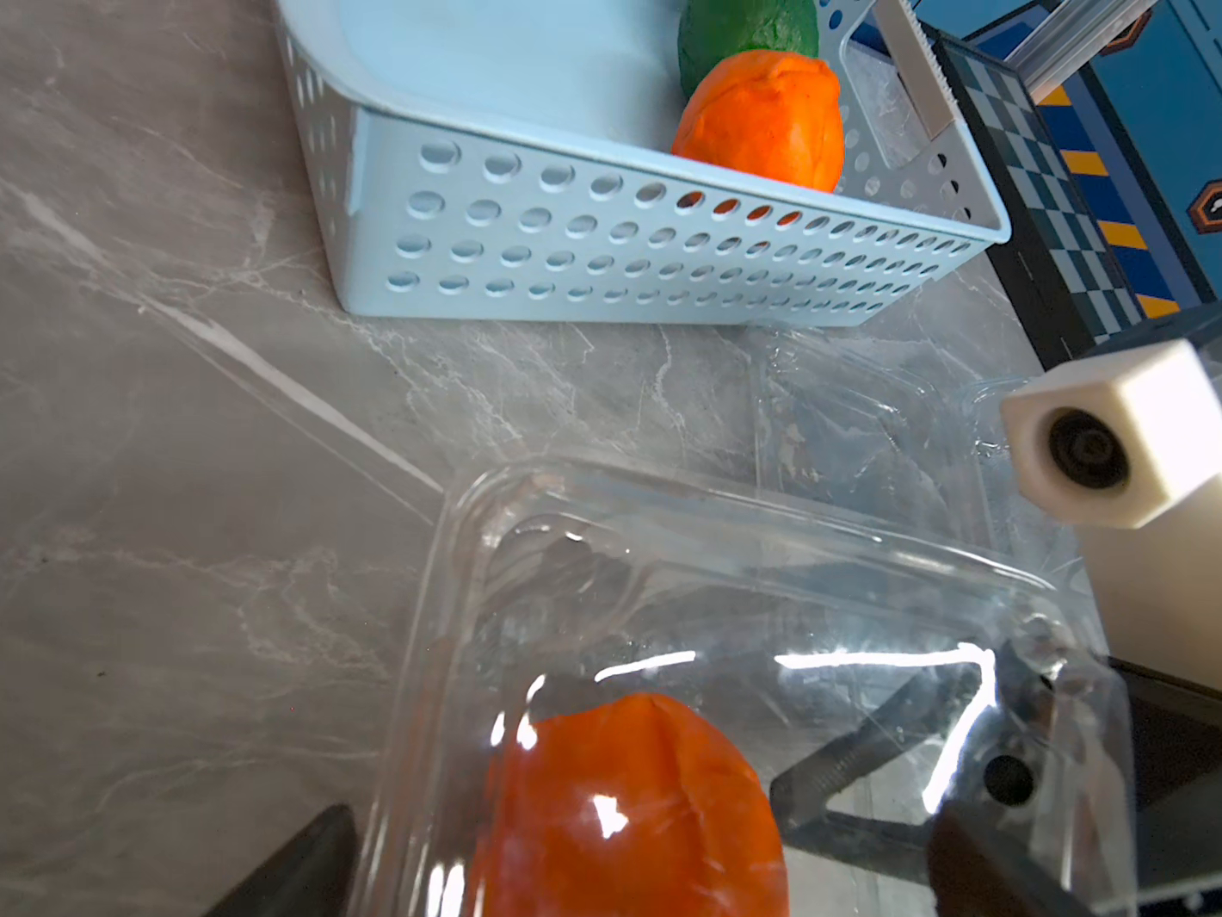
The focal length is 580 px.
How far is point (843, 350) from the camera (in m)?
0.316
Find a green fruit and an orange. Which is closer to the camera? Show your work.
Green fruit: at (733, 34), depth ≈ 26.8 cm
Orange: at (762, 113), depth ≈ 23.0 cm
Comparison: 23.0 < 26.8
Closer: orange
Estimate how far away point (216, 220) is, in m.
0.166
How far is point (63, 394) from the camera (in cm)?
13.6
